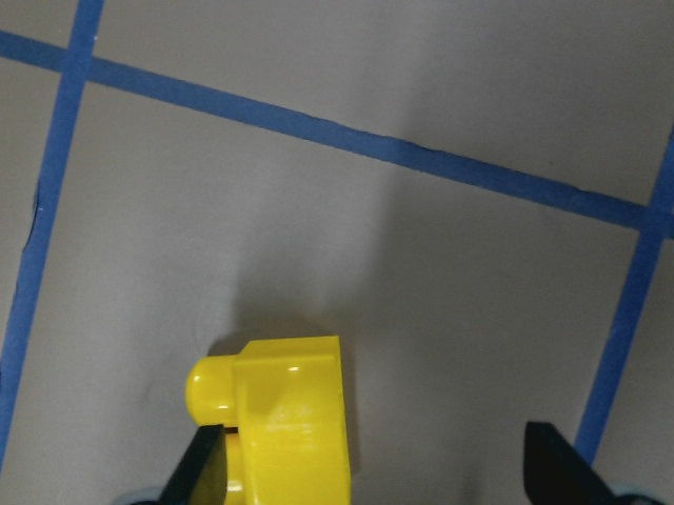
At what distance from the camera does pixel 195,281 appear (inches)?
7.7 inches.
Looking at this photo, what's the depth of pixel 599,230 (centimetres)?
19.2 centimetres.
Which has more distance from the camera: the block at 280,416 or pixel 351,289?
Pixel 351,289.
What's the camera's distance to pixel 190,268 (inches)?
7.7 inches.
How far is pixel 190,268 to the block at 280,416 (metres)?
0.070 metres.
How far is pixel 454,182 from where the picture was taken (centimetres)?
19.1 centimetres.
